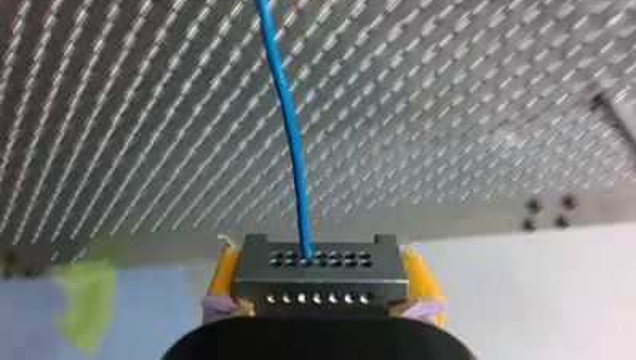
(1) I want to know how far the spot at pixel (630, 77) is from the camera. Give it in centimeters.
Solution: It's 32.3 cm away.
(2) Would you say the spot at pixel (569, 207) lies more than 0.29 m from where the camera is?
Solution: Yes.
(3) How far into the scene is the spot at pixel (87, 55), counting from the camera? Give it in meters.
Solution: Approximately 0.303 m.
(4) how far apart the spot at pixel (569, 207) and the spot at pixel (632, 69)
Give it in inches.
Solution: 5.7 in
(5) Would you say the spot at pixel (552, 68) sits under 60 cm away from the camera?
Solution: Yes.
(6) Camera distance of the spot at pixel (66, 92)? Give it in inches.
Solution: 12.8 in, roughly.
